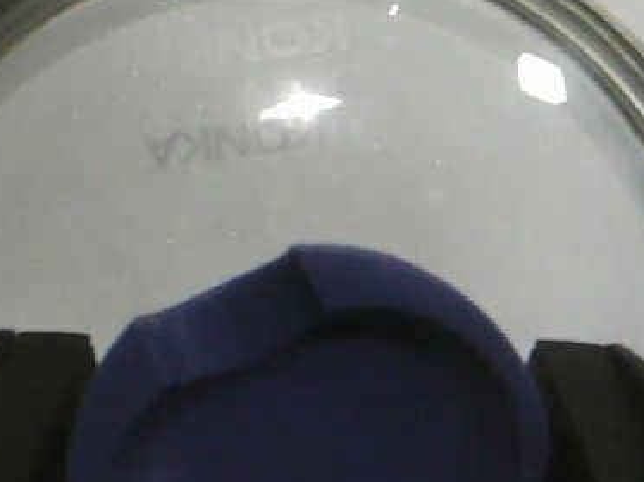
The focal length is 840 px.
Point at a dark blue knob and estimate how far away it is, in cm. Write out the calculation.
Position in the image: (310, 444)
Opposite edges: (71, 451), (548, 451)
Span in the image = 548 - 71 = 477 px
Real span ≈ 5.2 cm
Depth = focal length · real span / span in the image = 840 · 5.2 / 477 = 9.2 cm
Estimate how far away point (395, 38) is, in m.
0.160
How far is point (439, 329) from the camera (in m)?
0.095
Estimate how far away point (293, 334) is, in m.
0.095
